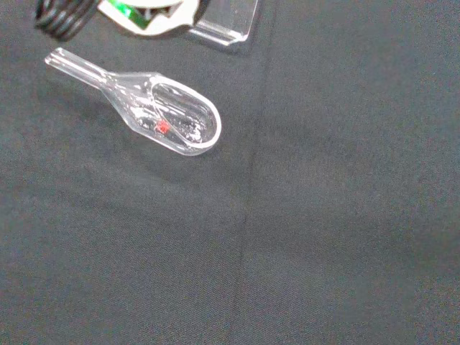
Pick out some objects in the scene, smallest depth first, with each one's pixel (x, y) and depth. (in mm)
- clear plastic scoop: [160, 108], 247 mm
- clear plastic tray: [225, 24], 313 mm

